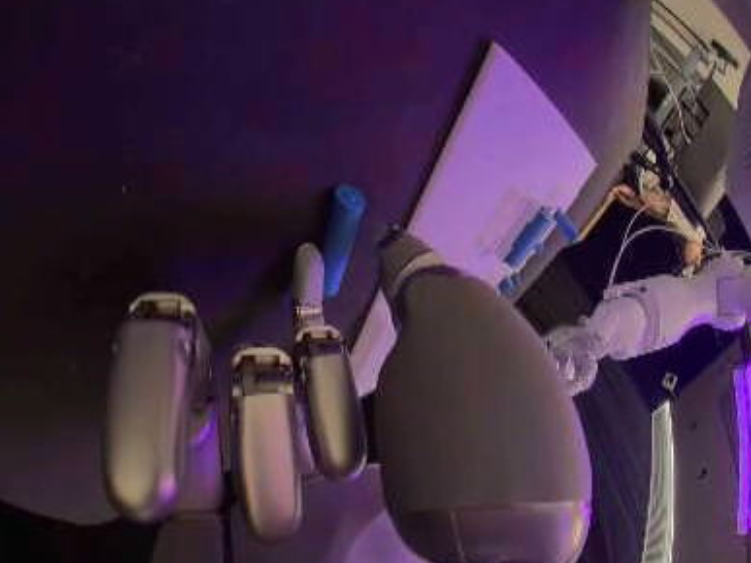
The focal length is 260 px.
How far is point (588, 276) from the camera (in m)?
2.09
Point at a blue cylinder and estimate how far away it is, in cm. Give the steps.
Pixel: (350, 202)
Edges: (331, 296), (351, 188)
Apparent span = √((351 − 331)² + (296 − 188)²) = 110 px
Physical span ≈ 5.1 cm
Depth = focal length × physical span / apparent span = 260 × 5.1 / 110 = 12.1 cm
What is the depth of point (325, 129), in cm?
8.9
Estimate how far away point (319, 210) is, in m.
0.12
